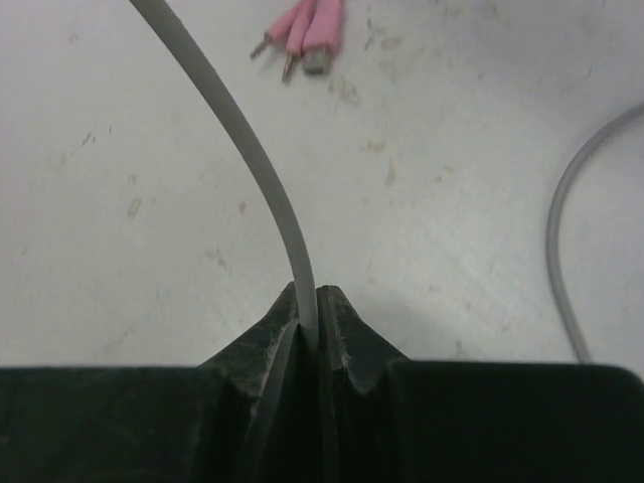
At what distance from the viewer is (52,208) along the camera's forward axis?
0.24 m

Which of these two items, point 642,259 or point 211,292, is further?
point 211,292

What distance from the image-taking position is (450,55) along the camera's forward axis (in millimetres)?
198

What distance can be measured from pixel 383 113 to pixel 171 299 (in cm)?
13.1

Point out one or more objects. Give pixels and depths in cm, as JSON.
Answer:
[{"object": "pink plugs", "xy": [306, 30], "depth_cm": 22.0}]

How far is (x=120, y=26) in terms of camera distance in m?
0.27

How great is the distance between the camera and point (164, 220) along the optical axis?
0.22m

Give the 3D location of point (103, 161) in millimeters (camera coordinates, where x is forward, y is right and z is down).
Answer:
(244, -123, -45)

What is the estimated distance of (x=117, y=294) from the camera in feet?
0.71

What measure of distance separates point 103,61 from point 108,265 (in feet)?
0.44

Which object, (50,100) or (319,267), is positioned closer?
(319,267)

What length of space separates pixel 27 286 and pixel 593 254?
0.886 feet

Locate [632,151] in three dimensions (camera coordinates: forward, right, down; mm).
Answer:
(164, 118, -34)

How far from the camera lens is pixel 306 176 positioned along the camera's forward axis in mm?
203

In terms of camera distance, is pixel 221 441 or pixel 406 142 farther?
pixel 406 142

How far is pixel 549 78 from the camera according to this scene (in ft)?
0.60

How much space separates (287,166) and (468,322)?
0.11 metres

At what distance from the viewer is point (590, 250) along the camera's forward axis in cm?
15.9
